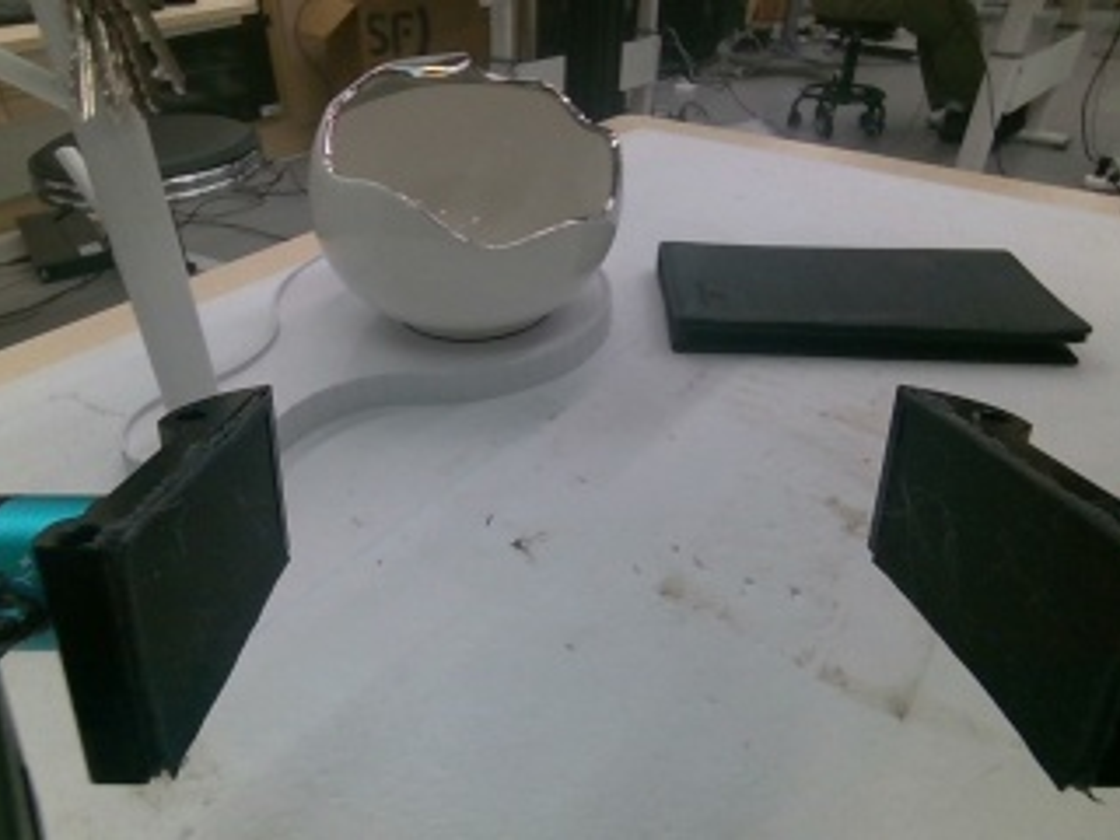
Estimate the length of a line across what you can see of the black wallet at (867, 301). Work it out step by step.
Physical span ≈ 18.8 cm
Endpoints: (661, 295), (1064, 307)
Span in pixels = √((1064 − 661)² + (307 − 295)²) = 403 px
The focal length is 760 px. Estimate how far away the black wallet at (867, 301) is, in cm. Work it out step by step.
Depth = focal length × physical span ÷ span in pixels = 760 × 18.8 ÷ 403 = 35.5 cm
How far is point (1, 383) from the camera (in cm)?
35.1
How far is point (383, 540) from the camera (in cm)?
25.7
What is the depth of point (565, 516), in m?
0.27
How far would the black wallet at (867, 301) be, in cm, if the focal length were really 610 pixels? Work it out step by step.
Depth = focal length × physical span ÷ span in pixels = 610 × 18.8 ÷ 403 = 28.5 cm
